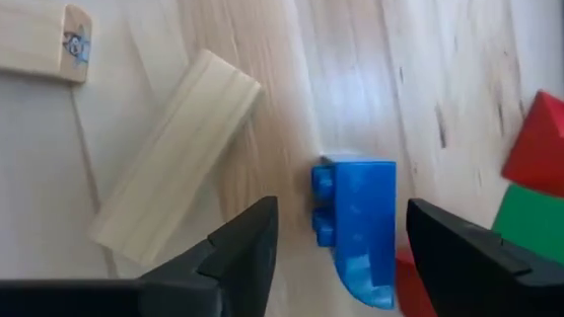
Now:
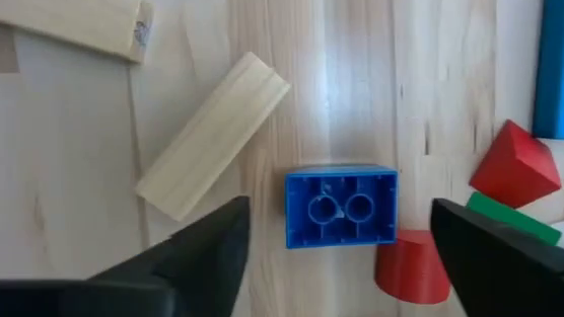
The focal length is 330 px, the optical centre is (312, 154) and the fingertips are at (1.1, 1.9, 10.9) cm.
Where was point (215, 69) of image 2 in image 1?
[173, 78]
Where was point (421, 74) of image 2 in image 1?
[422, 50]
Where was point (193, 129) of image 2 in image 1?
[149, 150]
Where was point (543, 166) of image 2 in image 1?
out of view
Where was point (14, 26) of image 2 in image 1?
out of view
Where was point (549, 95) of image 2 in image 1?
out of view
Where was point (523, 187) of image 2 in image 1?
out of view
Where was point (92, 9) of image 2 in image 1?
[8, 24]
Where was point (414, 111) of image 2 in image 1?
[420, 96]
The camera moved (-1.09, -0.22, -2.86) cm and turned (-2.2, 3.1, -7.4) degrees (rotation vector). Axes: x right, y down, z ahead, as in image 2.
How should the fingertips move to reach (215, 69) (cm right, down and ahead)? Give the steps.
Same point in image 1: (173, 78)
Lens distortion: small
Corrected for the turn = (173, 78) rotated by (2.2, -3.1, 7.4) degrees = (162, 43)
Disparity in x = 162 - 215 = -53 px
Pixels from centre = 162 - 312 = -150 px
Depth = (focal length × move right - pixels from centre × move ahead) / disparity = (330 × (-1.09) - (-150) × (-2.86)) / (-53) = (-359.7 - 429) / (-53) = -788.7 / (-53) = 14.9 cm
Right of the camera = (x - centre x) × depth / focal length = (215 - 312) × 14.9 / 330 = -4.4 cm
Down from the camera = (y - centre y) × depth / focal length = (69 - 154) × 14.9 / 330 = -3.8 cm
Offset = (right, down, depth) - fingertips = (-4.4, -3.8, 14.9) - (1.1, 1.9, 10.9) = (-5.5, -5.7, 4.0) cm
Between the fingers? no
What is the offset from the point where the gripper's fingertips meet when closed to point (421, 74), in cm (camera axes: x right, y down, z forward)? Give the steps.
Same point in image 1: (422, 50)
Lens distortion: small
Corrected for the turn = (422, 50) rotated by (2.2, -3.1, 7.4) degrees = (417, 52)
Disparity in y = 52 - 74 = -22 px
Pixels from centre = 52 - 154 = -102 px
Depth = (focal length × move down - pixels from centre × move ahead) / disparity = (330 × (-0.22) - (-102) × (-2.86)) / (-22) = (-72.6 - 291.72) / (-22) = -364.32 / (-22) = 16.6 cm
Right of the camera = (x - centre x) × depth / focal length = (421 - 312) × 16.6 / 330 = 5.5 cm
Down from the camera = (y - centre y) × depth / focal length = (74 - 154) × 16.6 / 330 = -4.0 cm
Offset = (right, down, depth) - fingertips = (5.5, -4.0, 16.6) - (1.1, 1.9, 10.9) = (4.4, -5.9, 5.7) cm
Between the fingers? no
